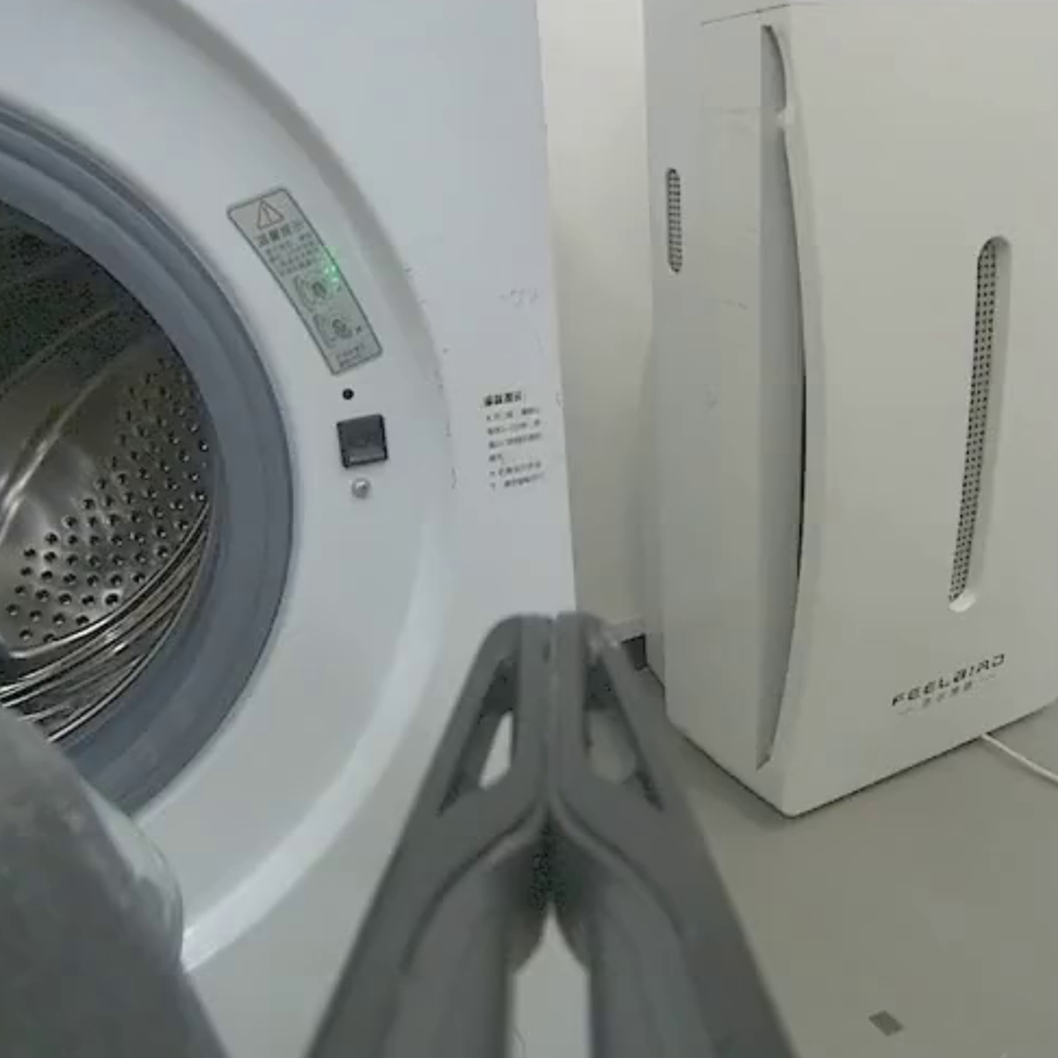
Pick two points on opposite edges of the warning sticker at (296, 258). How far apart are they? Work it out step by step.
True size ≈ 7.9 cm
Edges: (256, 197), (364, 361)
Apparent size = √((364 - 256)² + (361 - 197)²) = 196 px
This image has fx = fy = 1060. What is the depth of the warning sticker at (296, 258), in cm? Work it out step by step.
Depth = focal length · true size / apparent size = 1060 · 7.9 / 196 = 42.7 cm
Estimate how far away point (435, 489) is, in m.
0.50
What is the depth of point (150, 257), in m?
0.41
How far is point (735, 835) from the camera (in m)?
0.96
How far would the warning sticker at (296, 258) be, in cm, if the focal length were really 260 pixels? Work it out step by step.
Depth = focal length · true size / apparent size = 260 · 7.9 / 196 = 10.5 cm
